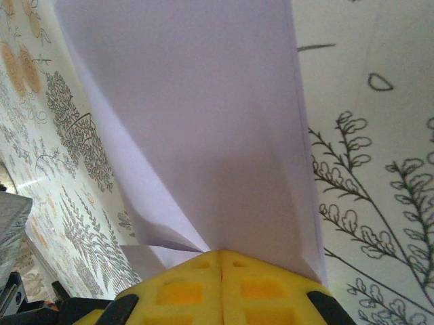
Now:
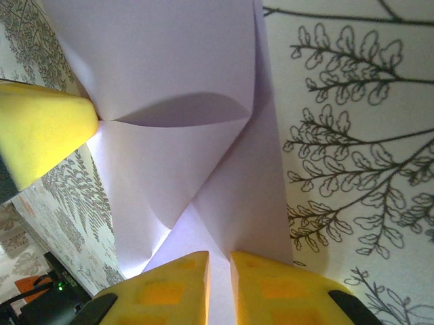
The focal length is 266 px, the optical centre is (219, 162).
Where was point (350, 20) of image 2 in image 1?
[403, 298]
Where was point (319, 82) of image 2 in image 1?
[369, 318]
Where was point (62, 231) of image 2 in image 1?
[77, 274]
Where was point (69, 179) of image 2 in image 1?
[97, 246]
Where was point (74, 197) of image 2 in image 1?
[100, 260]
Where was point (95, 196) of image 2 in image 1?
[126, 271]
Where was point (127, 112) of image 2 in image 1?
[177, 240]
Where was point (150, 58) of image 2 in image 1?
[209, 221]
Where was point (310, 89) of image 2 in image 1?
[361, 317]
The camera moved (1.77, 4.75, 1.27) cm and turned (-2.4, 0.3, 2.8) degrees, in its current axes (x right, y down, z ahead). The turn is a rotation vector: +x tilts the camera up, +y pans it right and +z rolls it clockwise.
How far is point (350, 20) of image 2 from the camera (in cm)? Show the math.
Same point in image 1: (403, 298)
Lens distortion: small
Corrected for the turn = (403, 298) rotated by (2.4, -0.3, -2.8) degrees = (403, 275)
Parallax in y = 275 − 20 = 255 px
Pixels from centre = 275 − 162 = 113 px
Depth = (focal length × move down − pixels from centre × move ahead) ÷ parallax = (266 × 4.75 − 113 × 1.27) ÷ 255 = (1263.5 − 143.51) ÷ 255 = 1119.99 ÷ 255 = 4.4 cm
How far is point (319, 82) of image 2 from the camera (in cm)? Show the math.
Same point in image 1: (369, 318)
Lens distortion: small
Corrected for the turn = (369, 318) rotated by (2.4, -0.3, -2.8) degrees = (371, 296)
Parallax in y = 296 − 82 = 214 px
Pixels from centre = 296 − 162 = 134 px
Depth = (focal length × move down − pixels from centre × move ahead) ÷ parallax = (266 × 4.75 − 134 × 1.27) ÷ 214 = (1263.5 − 170.18) ÷ 214 = 1093.32 ÷ 214 = 5.1 cm
